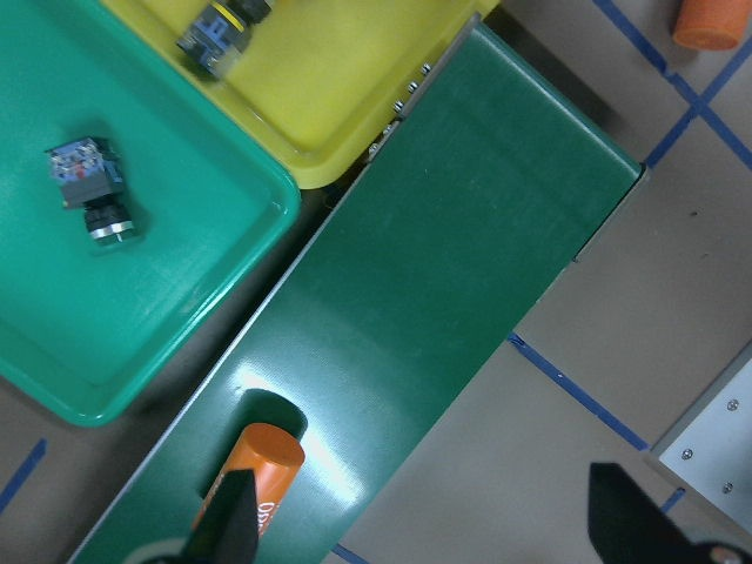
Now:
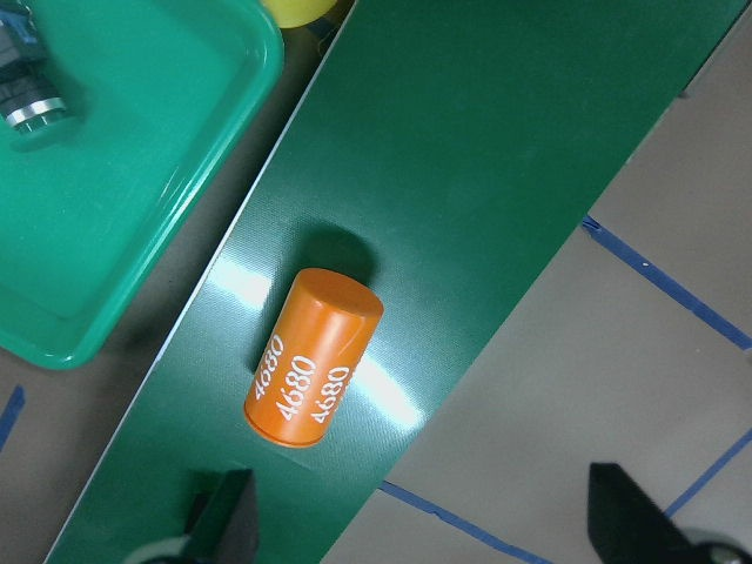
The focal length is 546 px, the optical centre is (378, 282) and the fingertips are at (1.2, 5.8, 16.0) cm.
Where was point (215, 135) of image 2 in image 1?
[240, 258]
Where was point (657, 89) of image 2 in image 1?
[552, 260]
